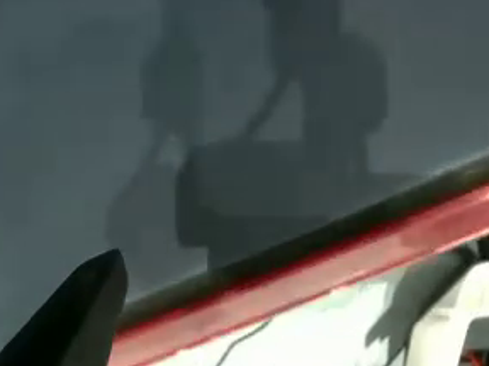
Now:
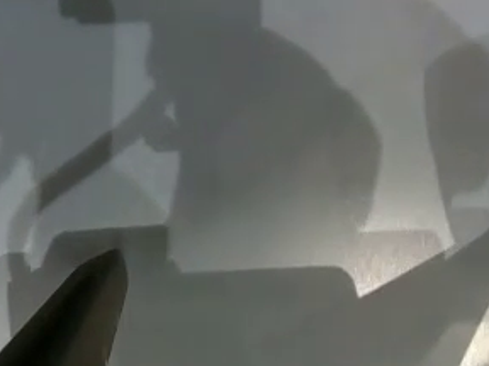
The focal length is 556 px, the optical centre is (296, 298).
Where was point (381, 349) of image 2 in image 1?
out of view
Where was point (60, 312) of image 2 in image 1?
on the gripper
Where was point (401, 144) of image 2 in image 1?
out of view
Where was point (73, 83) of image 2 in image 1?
out of view
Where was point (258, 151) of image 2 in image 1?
out of view
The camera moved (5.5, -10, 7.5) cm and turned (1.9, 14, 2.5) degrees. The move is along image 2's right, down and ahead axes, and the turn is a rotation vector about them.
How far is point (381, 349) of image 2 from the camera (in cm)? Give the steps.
Match in image 1: out of view, so can't triangulate
Depth ≈ 14.4 cm
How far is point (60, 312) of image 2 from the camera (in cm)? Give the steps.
Match in image 1: it moves with the camera, so can't triangulate
Depth ≈ 10.4 cm
